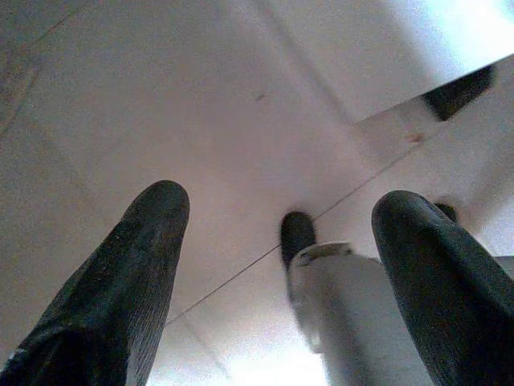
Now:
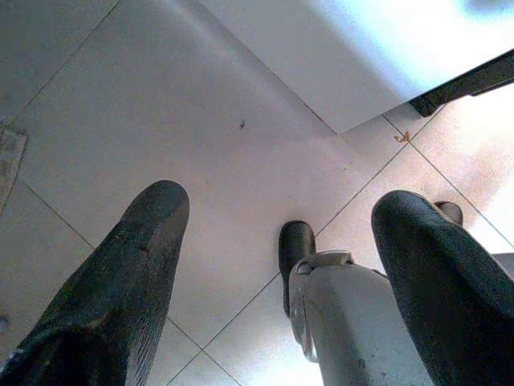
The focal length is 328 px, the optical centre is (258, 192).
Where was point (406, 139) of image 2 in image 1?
[419, 140]
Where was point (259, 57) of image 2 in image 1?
[287, 31]
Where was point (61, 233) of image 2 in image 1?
[57, 178]
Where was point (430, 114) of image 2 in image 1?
[447, 118]
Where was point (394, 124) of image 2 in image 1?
[411, 122]
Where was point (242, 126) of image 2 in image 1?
[258, 100]
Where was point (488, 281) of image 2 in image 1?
on the gripper
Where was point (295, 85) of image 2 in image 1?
[320, 65]
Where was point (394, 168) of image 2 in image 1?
[403, 166]
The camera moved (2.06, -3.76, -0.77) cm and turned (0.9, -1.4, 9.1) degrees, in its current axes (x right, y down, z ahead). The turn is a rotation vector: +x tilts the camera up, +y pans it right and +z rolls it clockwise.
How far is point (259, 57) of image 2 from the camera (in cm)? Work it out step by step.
Match in image 1: (287, 31)
Lens distortion: small
Corrected for the turn = (287, 31) rotated by (-0.9, 1.4, -9.1) degrees = (270, 34)
Parallax in y = 34 − 57 = -23 px
Pixels from centre = 34 − 192 = -158 px
Depth = (focal length × move down − pixels from centre × move ahead) / parallax = (328 × (-3.76) − (-158) × (-0.77)) / (-23) = (-1233.28 − 121.66) / (-23) = -1354.94 / (-23) = 58.9 cm
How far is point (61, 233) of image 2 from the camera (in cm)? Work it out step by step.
Match in image 1: (57, 178)
Lens distortion: small
Corrected for the turn = (57, 178) rotated by (-0.9, 1.4, -9.1) degrees = (69, 214)
Parallax in y = 214 − 233 = -19 px
Pixels from centre = 214 − 192 = 22 px
Depth = (focal length × move down − pixels from centre × move ahead) / parallax = (328 × (-3.76) − 22 × (-0.77)) / (-19) = (-1233.28 − (-16.94)) / (-19) = -1216.34 / (-19) = 64.0 cm
